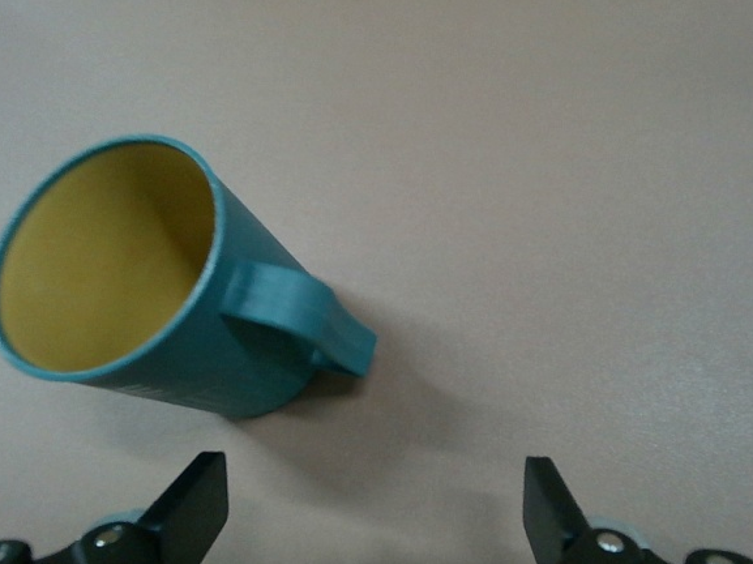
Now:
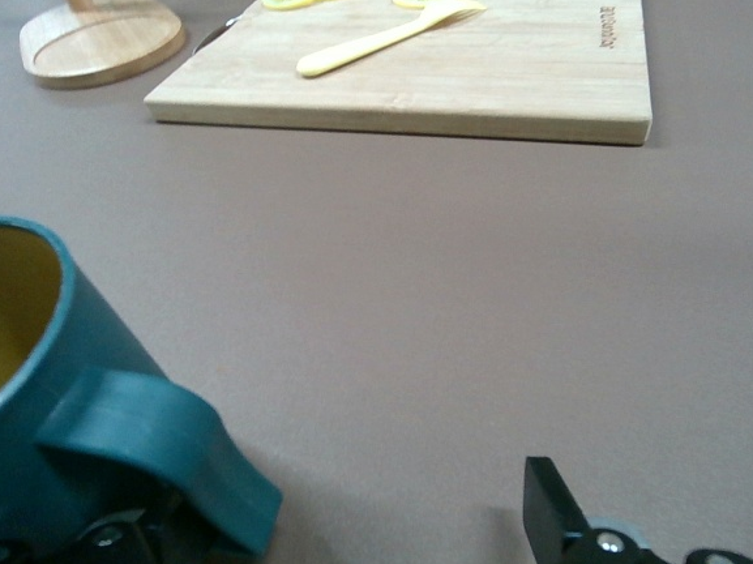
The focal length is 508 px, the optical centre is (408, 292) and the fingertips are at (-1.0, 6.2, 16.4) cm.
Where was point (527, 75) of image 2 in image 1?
out of view
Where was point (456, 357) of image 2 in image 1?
[500, 190]
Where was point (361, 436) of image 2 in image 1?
[425, 261]
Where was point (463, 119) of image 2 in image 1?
out of view
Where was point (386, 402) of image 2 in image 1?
[443, 231]
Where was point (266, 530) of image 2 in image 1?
[367, 361]
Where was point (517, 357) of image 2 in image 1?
[552, 187]
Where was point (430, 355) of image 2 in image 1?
[477, 190]
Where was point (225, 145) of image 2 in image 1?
out of view
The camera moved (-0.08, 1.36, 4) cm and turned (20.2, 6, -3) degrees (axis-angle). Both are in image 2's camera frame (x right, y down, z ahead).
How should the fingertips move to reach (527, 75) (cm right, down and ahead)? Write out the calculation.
Match in image 1: out of view, so can't triangulate
Depth ≈ 31.5 cm
Right of the camera ≈ 7.5 cm
Down from the camera ≈ -13.6 cm
From the fingertips = (right, down, depth) − fingertips = (7.5, -13.6, 31.5) − (-1.0, 6.2, 16.4) = (8.5, -19.8, 15.1) cm
Would the fingertips close on that exact spot? no
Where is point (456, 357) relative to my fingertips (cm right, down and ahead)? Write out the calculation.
Match in image 1: (500, 190)
Lens distortion: small
Corrected for the turn = (500, 190) rotated by (-20.2, -6, 3) degrees = (445, 375)
Parallax in y = 375 − 357 = 18 px
Pixels from centre = 375 − 292 = 83 px
Depth = (focal length × move down − pixels from centre × move ahead) / parallax = (508 × 1.36 − 83 × 4) / 18 = (690.88 − 332) / 18 = 358.88 / 18 = 19.9 cm
Right of the camera = (x − centre x) × depth / focal length = (456 − 408) × 19.9 / 508 = 1.9 cm
Down from the camera = (y − centre y) × depth / focal length = (357 − 292) × 19.9 / 508 = 2.5 cm
From the fingertips = (right, down, depth) − fingertips = (1.9, 2.5, 19.9) − (-1.0, 6.2, 16.4) = (2.9, -3.7, 3.5) cm
Would the fingertips close on that exact spot? no
